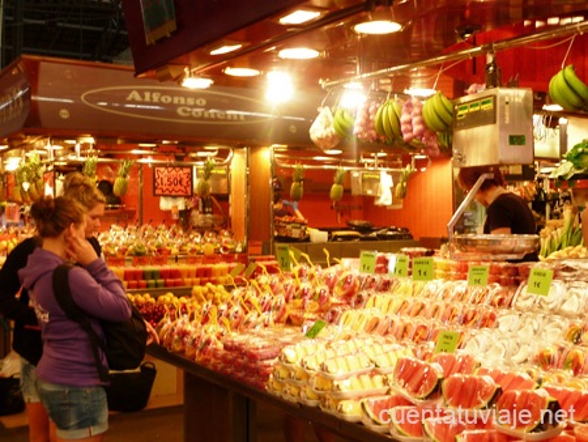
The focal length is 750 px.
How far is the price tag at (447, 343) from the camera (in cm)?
299.0
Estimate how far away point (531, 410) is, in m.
2.217
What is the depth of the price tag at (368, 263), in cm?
428.1
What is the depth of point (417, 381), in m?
2.639
